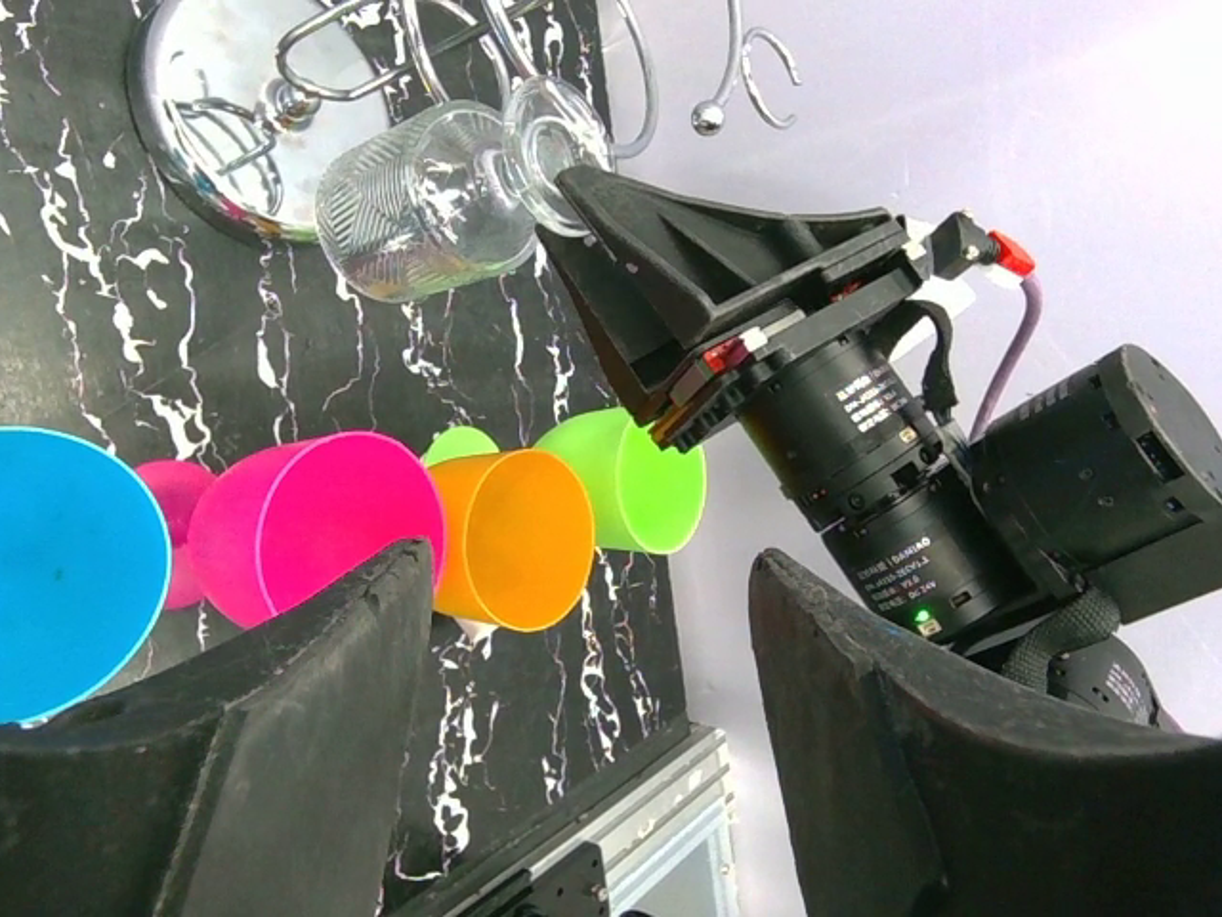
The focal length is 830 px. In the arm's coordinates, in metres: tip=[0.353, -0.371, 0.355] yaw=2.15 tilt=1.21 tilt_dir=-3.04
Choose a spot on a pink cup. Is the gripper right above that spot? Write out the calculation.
Pink cup: at (319, 501)
Where the gripper would land: (169, 558)
Error right in the picture: about 0.079 m
Error up in the picture: about 0.025 m
Picture right, in the arm's axes = (cos(yaw), sin(yaw)) = (cos(2.15), sin(2.15)) = (-0.547, 0.837)
Picture up, in the arm's axes = (-sin(yaw), cos(yaw)) = (-0.837, -0.547)
Move = error right * picture right + error up * picture up = 0.079 * (-0.547, 0.837) + 0.025 * (-0.837, -0.547) = (-0.064, 0.052) m
New position = tip + move = (0.353, -0.371) + (-0.064, 0.052) = (0.289, -0.319) m
Distance to move = sqrt((-0.064)^2 + 0.052^2) = 0.082 m
Lined up (within 0.02 m)? 0.082 >= 0.02, so no
